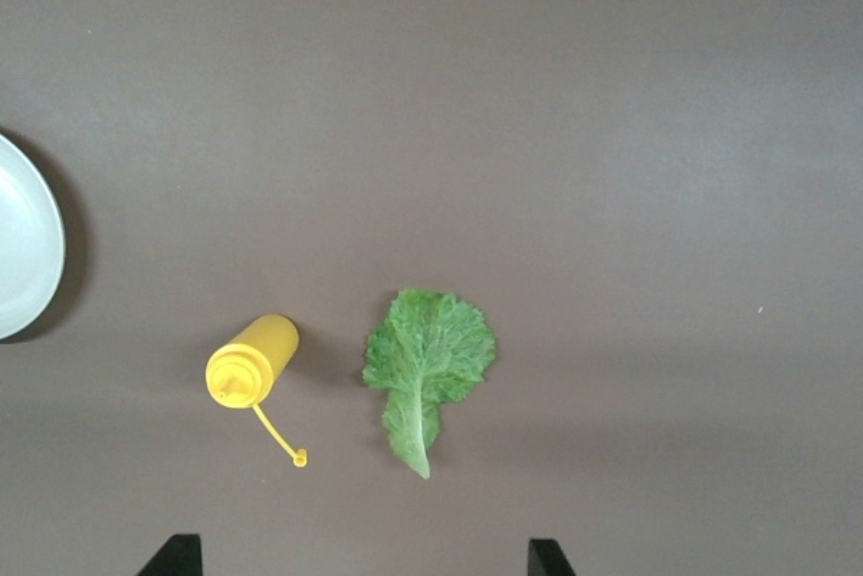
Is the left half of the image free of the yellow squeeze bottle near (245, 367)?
No

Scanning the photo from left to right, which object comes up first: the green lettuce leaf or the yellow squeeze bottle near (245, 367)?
The yellow squeeze bottle

